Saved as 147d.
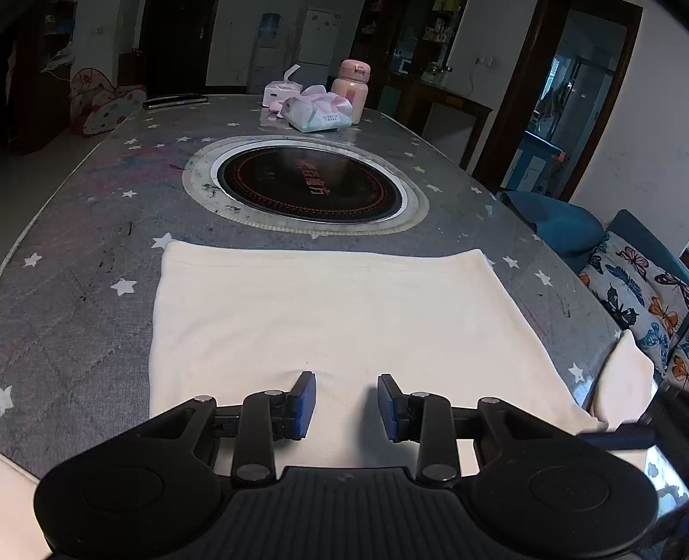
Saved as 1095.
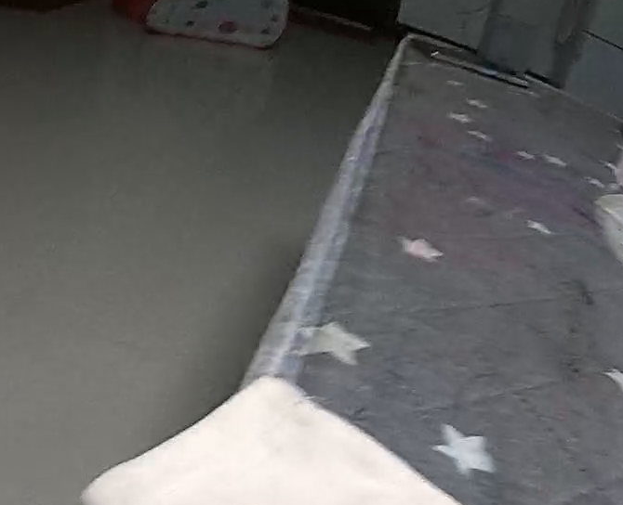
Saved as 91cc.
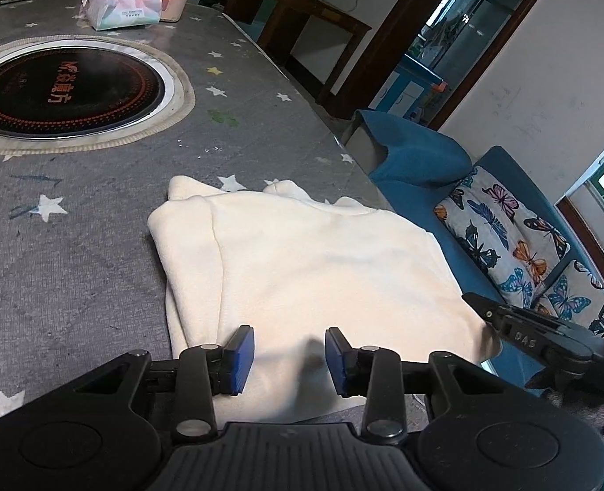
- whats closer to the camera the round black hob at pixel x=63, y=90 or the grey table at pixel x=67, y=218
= grey table
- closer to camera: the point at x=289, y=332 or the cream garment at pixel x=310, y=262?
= point at x=289, y=332
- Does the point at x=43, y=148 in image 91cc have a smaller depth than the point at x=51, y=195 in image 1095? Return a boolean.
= true
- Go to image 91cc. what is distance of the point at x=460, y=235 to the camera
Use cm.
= 117.1
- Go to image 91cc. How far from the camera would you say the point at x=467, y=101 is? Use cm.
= 157.5
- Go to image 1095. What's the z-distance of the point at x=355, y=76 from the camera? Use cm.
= 347.0
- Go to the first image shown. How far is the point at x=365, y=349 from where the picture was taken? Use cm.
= 19.8
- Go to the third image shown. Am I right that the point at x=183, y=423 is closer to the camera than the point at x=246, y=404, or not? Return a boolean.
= true
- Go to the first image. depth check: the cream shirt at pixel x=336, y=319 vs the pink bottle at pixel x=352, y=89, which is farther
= pink bottle
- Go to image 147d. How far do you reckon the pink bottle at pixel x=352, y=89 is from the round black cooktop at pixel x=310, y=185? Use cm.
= 37.8
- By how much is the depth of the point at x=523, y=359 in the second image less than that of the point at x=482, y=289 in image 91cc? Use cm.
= 76.7
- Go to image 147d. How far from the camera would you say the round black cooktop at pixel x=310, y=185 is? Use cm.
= 37.0
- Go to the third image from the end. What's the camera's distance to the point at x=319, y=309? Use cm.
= 21.2
